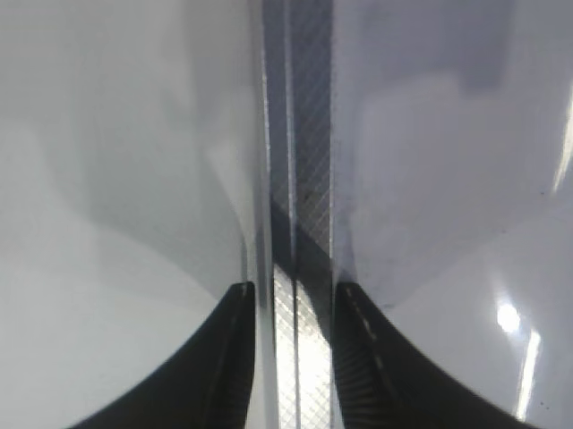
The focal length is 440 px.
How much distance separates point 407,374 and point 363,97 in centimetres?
6.6

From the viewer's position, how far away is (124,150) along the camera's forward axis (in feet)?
0.358

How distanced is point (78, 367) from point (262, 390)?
0.055 m

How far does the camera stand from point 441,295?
138mm

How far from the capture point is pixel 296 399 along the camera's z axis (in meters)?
0.135

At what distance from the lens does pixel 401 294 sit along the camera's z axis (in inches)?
5.32

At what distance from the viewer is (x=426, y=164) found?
0.120 m

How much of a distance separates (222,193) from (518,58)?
8.4cm

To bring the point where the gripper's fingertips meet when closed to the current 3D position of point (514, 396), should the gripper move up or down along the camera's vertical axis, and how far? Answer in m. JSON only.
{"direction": "down", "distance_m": 0.038}

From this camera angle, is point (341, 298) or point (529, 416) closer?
point (341, 298)

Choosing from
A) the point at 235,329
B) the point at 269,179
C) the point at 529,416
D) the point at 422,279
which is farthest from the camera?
the point at 529,416

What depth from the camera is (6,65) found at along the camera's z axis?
0.099 metres

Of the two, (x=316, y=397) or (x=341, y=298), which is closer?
(x=341, y=298)

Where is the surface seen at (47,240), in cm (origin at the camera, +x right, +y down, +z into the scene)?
(-6.2, 1.1, 11.4)

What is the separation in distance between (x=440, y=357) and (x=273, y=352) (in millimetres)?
57

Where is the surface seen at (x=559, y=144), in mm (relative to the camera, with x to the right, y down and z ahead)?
(75, -15, 123)

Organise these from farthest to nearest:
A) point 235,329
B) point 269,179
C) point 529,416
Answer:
point 529,416 → point 269,179 → point 235,329

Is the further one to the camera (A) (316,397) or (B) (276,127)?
(A) (316,397)

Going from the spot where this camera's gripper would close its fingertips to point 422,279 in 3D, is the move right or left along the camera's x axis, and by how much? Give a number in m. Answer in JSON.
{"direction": "right", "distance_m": 0.039}

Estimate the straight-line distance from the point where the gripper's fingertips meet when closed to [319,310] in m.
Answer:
0.010

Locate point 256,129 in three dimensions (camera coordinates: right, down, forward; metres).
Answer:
(-0.008, -0.018, 0.110)

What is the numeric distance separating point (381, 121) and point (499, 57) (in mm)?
33

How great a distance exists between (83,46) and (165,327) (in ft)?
0.256

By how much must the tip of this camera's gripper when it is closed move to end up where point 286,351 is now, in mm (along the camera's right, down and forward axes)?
(-2, 13, 9)

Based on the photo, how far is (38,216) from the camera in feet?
0.368

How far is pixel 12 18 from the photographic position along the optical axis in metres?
0.096

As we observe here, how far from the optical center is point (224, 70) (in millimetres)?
105
